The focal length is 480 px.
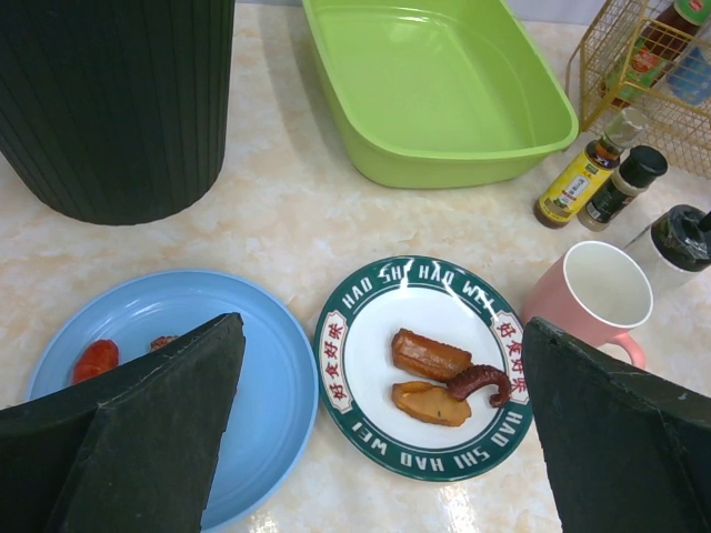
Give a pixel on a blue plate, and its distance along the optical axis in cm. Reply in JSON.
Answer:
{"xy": [266, 389], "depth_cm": 38.1}

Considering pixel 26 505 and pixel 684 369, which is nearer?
pixel 26 505

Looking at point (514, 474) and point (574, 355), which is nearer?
point (574, 355)

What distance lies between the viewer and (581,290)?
43.2 centimetres

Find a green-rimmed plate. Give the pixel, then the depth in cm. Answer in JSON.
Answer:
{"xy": [338, 344], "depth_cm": 41.0}

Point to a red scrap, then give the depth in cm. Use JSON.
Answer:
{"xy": [96, 359], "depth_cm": 35.2}

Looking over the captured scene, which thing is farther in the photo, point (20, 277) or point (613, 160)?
point (613, 160)

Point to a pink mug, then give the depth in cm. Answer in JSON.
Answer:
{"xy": [593, 291], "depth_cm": 42.7}

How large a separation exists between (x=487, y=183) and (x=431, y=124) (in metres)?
0.104

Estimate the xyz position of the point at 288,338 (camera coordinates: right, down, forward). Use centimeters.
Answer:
(-5.4, 5.9, 39.7)

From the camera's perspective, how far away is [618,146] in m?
0.444

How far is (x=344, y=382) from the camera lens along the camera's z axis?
1.295ft

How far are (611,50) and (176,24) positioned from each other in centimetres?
60.4

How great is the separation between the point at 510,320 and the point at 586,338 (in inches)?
2.86

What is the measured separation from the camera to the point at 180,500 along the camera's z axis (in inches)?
4.17

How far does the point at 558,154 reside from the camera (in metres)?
0.615

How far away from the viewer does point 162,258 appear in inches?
17.02

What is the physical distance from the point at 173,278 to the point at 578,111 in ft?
1.940

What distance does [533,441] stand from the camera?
16.15 inches

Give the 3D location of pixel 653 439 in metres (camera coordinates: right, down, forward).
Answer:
(0.048, 0.028, 0.074)

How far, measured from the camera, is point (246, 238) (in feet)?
1.508
